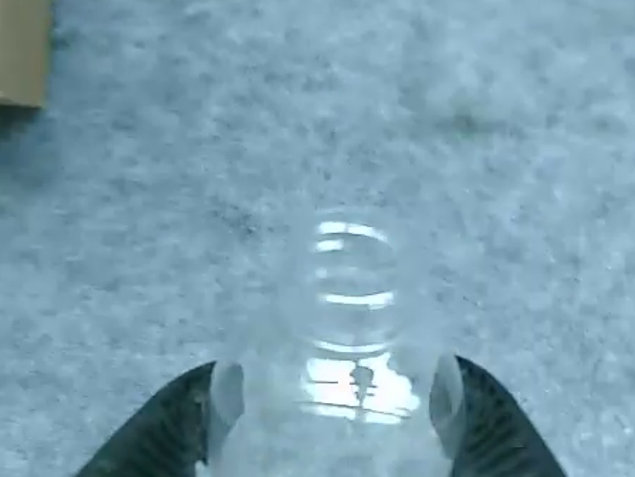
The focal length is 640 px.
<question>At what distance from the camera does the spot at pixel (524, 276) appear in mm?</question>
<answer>191 mm</answer>
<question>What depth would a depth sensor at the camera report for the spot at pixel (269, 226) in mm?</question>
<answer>182 mm</answer>
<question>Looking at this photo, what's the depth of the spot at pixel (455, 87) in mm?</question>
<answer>182 mm</answer>
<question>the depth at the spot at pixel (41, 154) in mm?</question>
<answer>175 mm</answer>
